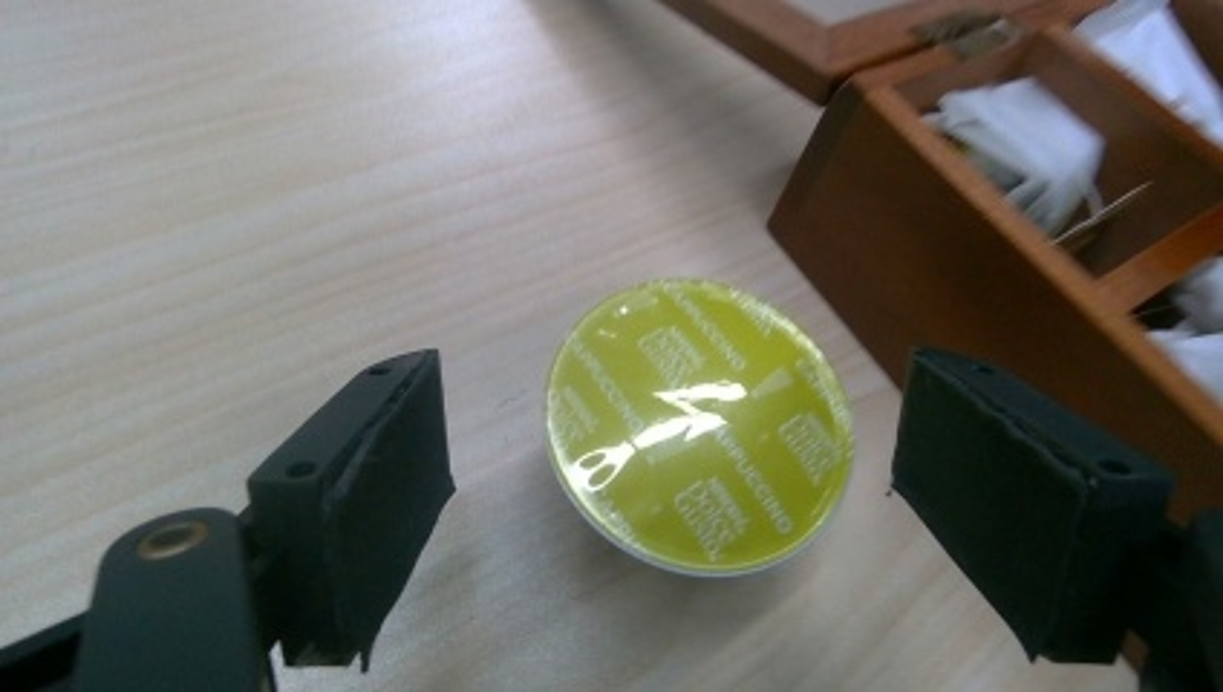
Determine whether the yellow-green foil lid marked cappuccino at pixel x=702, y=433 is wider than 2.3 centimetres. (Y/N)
Y.

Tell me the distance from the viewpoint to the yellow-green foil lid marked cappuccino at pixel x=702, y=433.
Maybe 10.2 centimetres.

